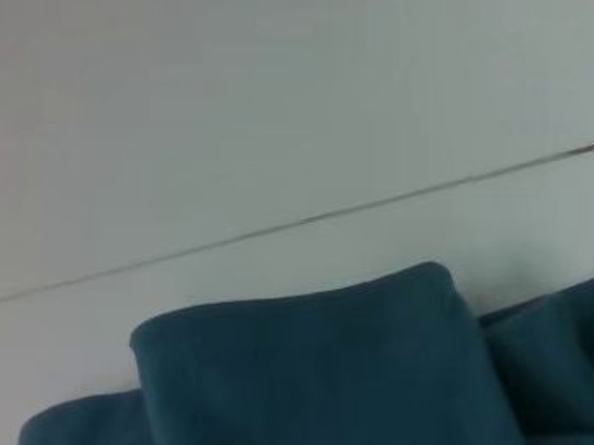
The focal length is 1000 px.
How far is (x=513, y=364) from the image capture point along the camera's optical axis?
0.859 feet

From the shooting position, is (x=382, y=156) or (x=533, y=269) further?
(x=382, y=156)

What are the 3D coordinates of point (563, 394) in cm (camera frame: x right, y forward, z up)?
(6.8, 25.1, -4.4)

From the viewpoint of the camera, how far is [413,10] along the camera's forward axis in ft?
1.360

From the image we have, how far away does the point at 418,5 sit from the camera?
1.361 feet

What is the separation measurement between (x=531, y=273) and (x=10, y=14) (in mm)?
424

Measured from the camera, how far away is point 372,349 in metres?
0.281

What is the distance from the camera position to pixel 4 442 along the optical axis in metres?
0.422

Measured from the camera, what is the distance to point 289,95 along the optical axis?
17.05 inches

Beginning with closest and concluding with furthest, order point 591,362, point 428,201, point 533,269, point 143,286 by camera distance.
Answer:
point 591,362, point 533,269, point 428,201, point 143,286

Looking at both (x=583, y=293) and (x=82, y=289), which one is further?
(x=82, y=289)

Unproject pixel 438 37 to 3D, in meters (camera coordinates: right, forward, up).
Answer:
(0.056, 0.397, 0.073)

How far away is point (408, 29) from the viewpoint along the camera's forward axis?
41.0cm

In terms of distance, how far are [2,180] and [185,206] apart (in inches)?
5.63

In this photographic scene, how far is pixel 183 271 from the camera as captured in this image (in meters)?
0.413

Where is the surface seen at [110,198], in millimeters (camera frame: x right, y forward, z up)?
(-85, 470, 11)

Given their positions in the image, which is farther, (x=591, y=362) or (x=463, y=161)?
(x=463, y=161)

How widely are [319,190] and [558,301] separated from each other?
5.55 inches

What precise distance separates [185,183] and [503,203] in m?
0.161

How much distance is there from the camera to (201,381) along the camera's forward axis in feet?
0.933

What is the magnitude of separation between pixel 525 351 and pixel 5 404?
25.5 centimetres

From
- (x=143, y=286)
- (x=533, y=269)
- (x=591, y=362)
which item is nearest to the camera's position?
(x=591, y=362)
